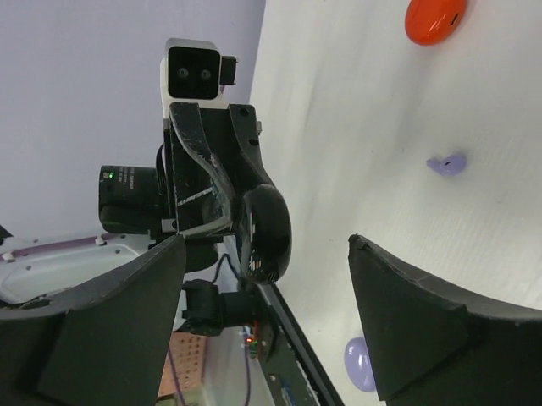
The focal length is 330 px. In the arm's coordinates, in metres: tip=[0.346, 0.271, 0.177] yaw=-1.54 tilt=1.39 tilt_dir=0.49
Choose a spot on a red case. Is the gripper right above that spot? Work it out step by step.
Red case: at (434, 19)
Where the gripper would land: (503, 248)
Gap right in the picture ≈ -0.014 m
Gap up in the picture ≈ 0.174 m
Picture right, in the arm's axes = (cos(yaw), sin(yaw)) = (cos(-1.54), sin(-1.54)) = (0.031, -1.000)
Picture up, in the arm's axes = (-sin(yaw), cos(yaw)) = (1.000, 0.031)
Move = gap right × picture right + gap up × picture up = -0.014 × (0.031, -1.000) + 0.174 × (1.000, 0.031) = (0.174, 0.019) m
Goal = tip + move = (0.346, 0.271) + (0.174, 0.019) = (0.520, 0.290) m
Distance to move = √(0.174² + 0.019²) = 0.175 m
Lined up (within 0.02 m)? 0.175 ≥ 0.02, so no
